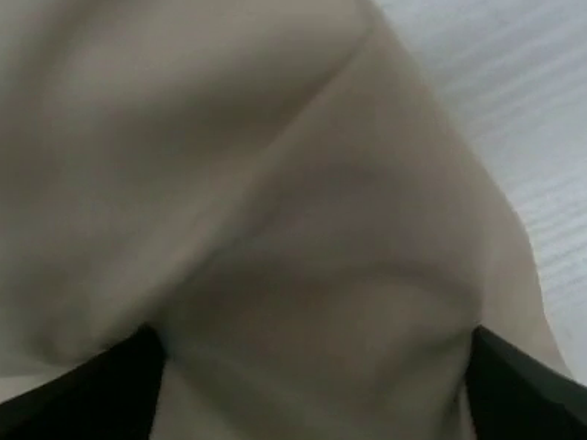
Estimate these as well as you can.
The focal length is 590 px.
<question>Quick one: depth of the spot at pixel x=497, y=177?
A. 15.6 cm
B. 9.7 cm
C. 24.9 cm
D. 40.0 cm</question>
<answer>A</answer>
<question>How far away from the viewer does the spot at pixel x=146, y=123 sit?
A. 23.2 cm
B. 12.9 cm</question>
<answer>B</answer>
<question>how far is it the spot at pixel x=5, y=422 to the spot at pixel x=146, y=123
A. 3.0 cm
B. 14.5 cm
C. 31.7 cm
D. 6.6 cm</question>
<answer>D</answer>
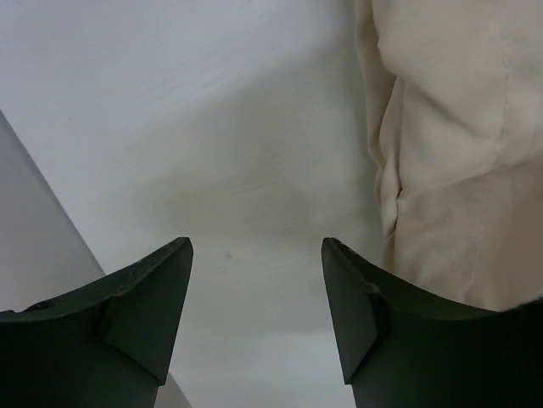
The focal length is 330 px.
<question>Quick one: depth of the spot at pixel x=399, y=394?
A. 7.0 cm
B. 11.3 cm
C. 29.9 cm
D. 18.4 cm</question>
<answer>A</answer>
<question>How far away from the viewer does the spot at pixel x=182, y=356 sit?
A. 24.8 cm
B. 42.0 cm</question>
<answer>A</answer>
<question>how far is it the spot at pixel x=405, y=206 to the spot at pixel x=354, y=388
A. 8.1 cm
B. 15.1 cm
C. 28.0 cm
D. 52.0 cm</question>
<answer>A</answer>
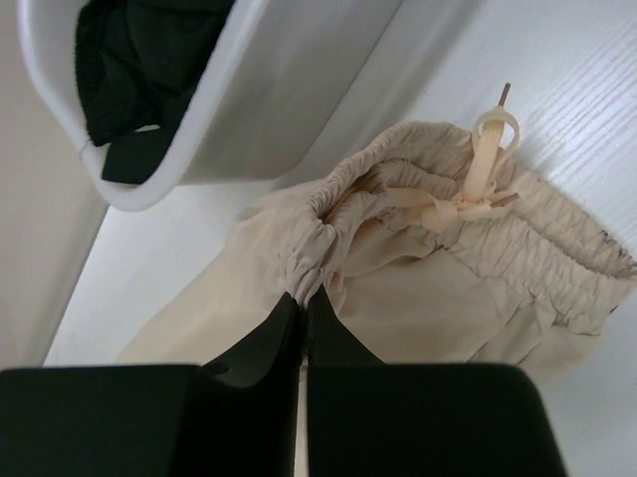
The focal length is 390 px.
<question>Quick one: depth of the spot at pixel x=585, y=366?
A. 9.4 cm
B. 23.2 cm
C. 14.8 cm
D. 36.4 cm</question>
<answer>B</answer>
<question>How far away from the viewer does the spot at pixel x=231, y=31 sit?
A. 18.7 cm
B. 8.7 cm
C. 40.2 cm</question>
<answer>A</answer>
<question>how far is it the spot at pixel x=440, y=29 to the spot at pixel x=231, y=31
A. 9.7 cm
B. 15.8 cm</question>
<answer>B</answer>
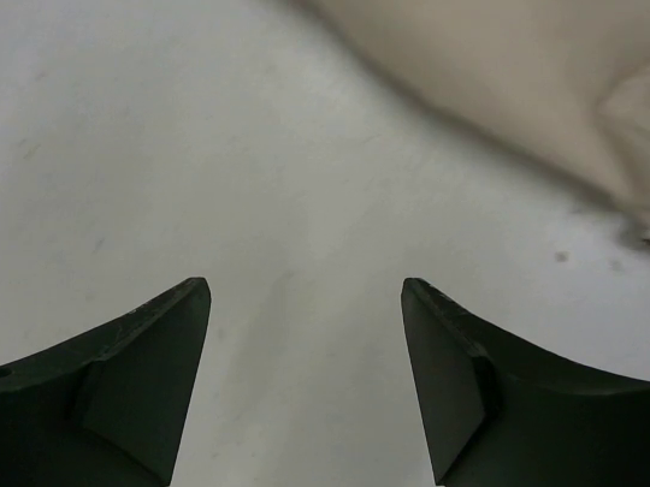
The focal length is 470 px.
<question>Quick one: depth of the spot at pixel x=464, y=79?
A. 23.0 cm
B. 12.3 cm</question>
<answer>A</answer>
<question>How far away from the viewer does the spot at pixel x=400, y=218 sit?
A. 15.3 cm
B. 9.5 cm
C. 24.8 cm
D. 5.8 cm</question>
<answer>C</answer>
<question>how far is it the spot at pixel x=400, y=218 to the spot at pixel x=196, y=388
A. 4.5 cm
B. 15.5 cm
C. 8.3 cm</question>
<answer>B</answer>
